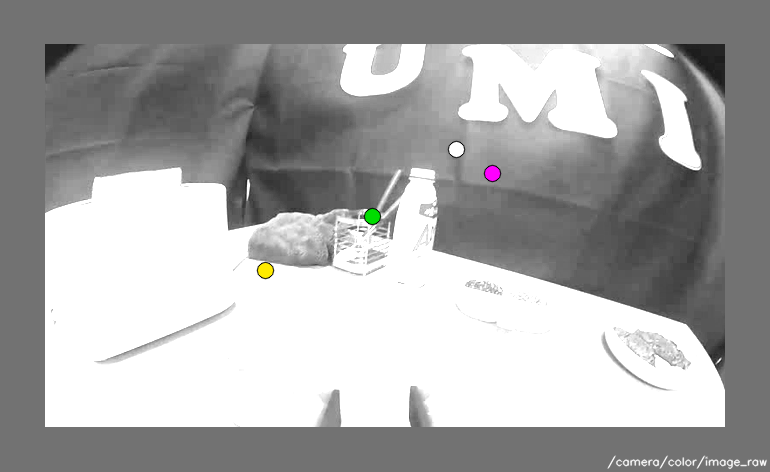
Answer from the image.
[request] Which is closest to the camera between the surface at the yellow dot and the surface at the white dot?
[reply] the surface at the yellow dot
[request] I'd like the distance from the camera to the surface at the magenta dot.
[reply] approx. 56.9 centimetres
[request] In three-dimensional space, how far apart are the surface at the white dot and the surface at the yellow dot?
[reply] approx. 49.3 centimetres
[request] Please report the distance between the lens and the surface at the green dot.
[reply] approx. 51.4 centimetres
